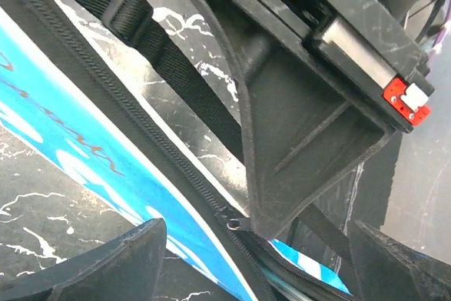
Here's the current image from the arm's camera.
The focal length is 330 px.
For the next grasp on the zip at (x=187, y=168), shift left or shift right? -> left
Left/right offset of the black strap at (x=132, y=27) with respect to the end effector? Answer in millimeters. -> left: 63
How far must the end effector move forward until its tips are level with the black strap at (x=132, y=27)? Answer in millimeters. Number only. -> 85
